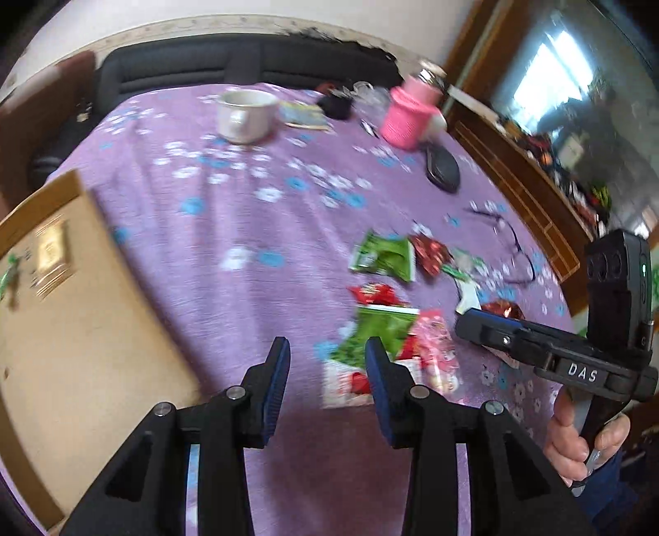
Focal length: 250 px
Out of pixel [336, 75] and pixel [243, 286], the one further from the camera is pixel [336, 75].
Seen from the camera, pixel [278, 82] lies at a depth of 1019 mm.
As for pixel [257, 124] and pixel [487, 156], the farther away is pixel [487, 156].
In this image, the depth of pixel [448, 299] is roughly 254 mm.
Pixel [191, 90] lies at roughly 397 mm from the camera.
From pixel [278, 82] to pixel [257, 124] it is 1108 mm.
